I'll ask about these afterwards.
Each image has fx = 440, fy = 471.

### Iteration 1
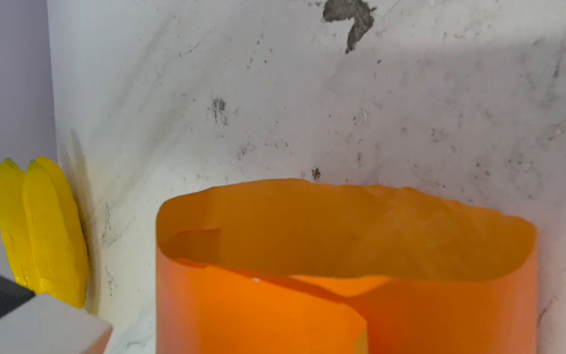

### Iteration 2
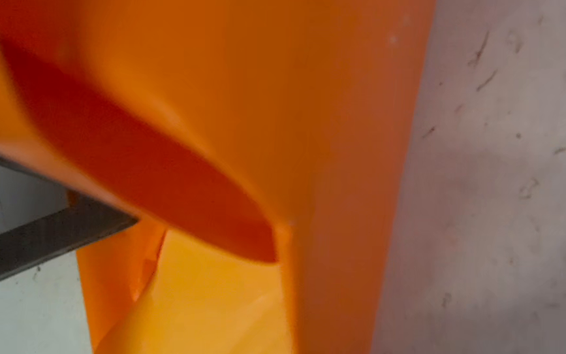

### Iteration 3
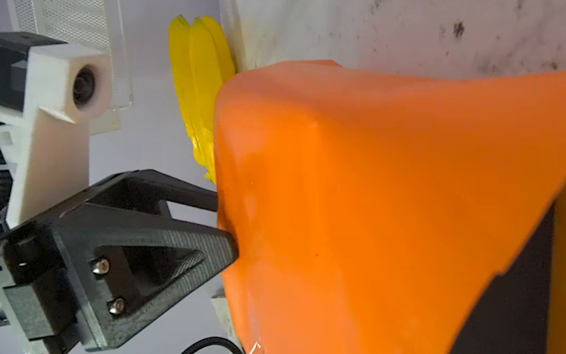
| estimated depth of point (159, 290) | 0.23 metres |
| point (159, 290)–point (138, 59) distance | 0.48 metres |
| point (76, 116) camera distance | 0.24 metres |
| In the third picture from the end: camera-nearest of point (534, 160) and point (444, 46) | Point (534, 160) |
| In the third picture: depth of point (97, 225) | 0.22 metres |
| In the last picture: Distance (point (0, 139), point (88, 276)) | 0.08 metres |
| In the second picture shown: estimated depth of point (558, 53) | 0.09 metres |
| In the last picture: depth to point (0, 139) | 0.24 metres |
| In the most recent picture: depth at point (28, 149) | 0.23 metres |
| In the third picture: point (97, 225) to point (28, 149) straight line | 0.05 metres |
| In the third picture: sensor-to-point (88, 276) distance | 0.23 metres |
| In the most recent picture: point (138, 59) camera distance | 0.65 metres |
